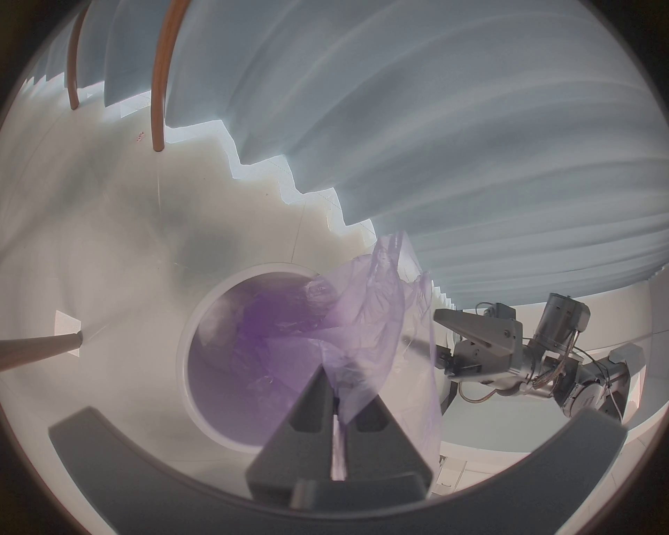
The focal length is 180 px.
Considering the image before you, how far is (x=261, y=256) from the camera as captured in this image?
42.0 cm

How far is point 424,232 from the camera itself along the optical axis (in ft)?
1.95

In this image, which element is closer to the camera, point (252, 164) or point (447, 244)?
point (252, 164)

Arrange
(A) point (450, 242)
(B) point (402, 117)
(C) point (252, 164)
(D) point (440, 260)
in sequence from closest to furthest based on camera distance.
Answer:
1. (B) point (402, 117)
2. (C) point (252, 164)
3. (A) point (450, 242)
4. (D) point (440, 260)

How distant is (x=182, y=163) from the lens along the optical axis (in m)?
0.29

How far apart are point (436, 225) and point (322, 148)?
43.8 centimetres

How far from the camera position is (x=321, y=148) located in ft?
1.23

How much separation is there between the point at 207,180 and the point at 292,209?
23.8 centimetres

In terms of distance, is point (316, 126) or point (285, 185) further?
point (285, 185)

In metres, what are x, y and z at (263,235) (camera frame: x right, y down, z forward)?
(-0.176, -0.082, 0.428)

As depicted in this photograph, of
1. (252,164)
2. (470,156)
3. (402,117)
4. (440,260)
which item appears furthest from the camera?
(440,260)

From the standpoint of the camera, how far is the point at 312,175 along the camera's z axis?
424 millimetres

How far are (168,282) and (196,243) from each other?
9.8cm

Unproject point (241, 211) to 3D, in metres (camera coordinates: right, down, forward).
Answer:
(-0.222, -0.137, 0.392)

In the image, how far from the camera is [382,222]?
2.210 ft

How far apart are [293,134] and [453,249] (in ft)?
2.40

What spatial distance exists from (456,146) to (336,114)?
277 mm

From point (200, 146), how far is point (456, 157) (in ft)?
1.98

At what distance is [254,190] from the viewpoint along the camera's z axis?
41.8cm

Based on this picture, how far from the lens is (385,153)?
0.41m

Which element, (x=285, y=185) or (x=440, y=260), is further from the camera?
(x=440, y=260)

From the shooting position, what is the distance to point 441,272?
0.93 meters

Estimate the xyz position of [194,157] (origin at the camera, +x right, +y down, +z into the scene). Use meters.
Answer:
(-0.325, -0.257, 0.312)
